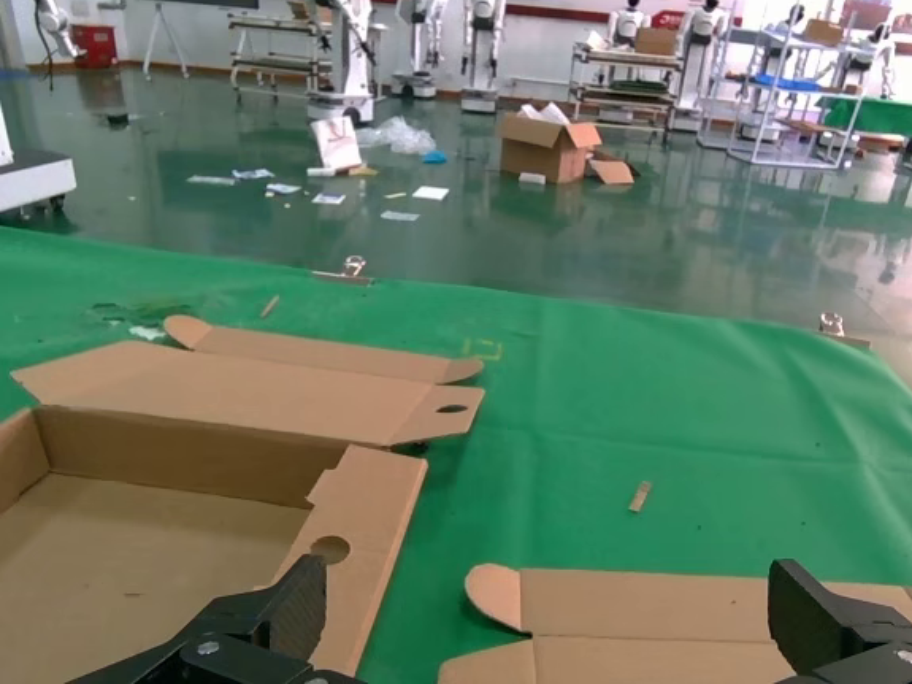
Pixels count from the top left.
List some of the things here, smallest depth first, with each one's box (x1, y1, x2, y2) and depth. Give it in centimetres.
- open brown cardboard box: [0, 317, 482, 684]; 41.3 cm
- small cardboard scrap: [311, 117, 363, 171]; 402.3 cm
- open brown cardboard box: [498, 114, 601, 184]; 406.1 cm
- clear plastic bag: [357, 116, 436, 156]; 477.7 cm
- open brown cardboard box: [634, 29, 677, 57]; 541.5 cm
- red box: [71, 25, 119, 70]; 558.1 cm

